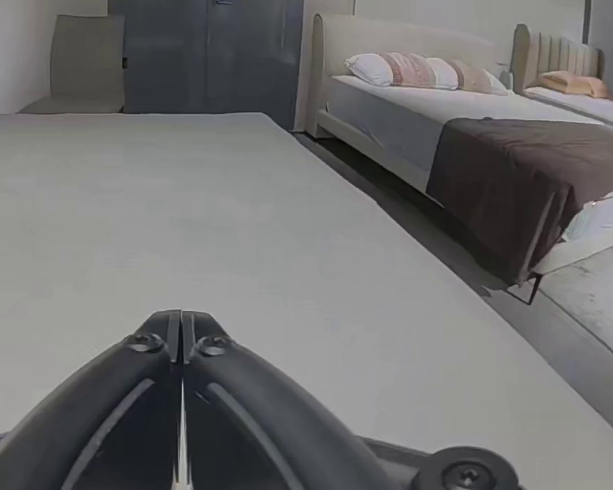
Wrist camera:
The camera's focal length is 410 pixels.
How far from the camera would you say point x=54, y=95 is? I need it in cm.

158.1 cm.

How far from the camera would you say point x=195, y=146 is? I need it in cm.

98.8 cm.

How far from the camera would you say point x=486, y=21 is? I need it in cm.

335.6 cm.

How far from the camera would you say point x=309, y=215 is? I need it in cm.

73.6 cm.

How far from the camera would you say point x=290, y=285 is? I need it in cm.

54.7 cm.

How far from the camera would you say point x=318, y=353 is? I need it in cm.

45.0 cm.

